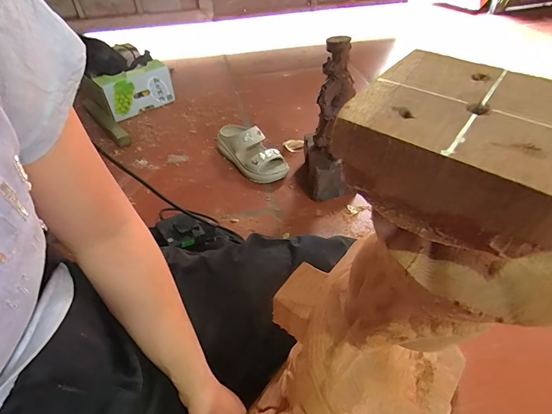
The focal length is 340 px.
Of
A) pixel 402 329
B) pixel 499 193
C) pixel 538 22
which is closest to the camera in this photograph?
pixel 499 193

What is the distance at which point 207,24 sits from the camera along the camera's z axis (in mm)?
1578

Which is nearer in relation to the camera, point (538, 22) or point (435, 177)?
point (435, 177)

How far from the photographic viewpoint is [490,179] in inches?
3.83

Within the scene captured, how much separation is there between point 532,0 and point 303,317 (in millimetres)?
2373

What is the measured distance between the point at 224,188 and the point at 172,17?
3.539 feet

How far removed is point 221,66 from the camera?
1.459 meters

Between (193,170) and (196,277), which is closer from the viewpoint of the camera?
(196,277)

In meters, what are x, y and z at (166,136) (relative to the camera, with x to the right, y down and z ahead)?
(-0.346, -0.224, 1.074)

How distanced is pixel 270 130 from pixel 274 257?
0.694 m

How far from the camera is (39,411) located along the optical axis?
0.258m

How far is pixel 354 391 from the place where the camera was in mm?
197

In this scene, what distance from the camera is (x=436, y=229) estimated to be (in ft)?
0.389

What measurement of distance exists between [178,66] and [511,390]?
1510mm

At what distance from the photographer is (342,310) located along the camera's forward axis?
20.8 cm

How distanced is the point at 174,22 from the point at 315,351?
168.4 centimetres

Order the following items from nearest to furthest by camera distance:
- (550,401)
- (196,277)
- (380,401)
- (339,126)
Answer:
(339,126) < (380,401) < (196,277) < (550,401)

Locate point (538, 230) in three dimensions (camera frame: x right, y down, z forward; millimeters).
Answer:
(75, 7, 97)

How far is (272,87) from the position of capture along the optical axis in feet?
4.273

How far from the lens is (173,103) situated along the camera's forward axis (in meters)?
1.200

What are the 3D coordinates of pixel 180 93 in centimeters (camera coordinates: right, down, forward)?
(-35.5, -42.3, 126.3)

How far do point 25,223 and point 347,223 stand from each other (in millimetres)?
671

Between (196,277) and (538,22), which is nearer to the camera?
(196,277)
